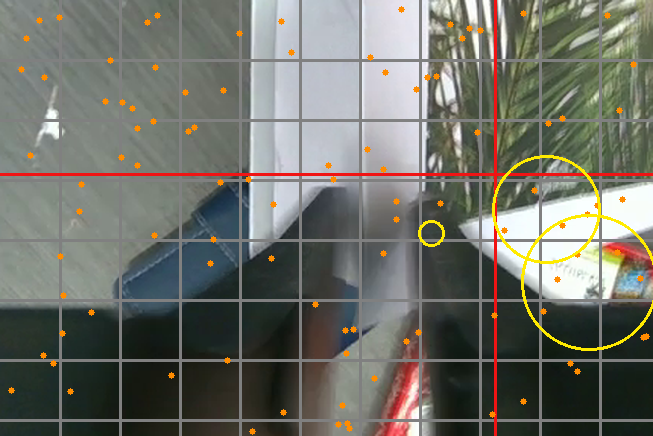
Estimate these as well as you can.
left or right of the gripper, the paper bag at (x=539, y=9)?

right

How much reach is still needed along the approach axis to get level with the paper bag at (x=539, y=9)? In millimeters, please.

66 mm

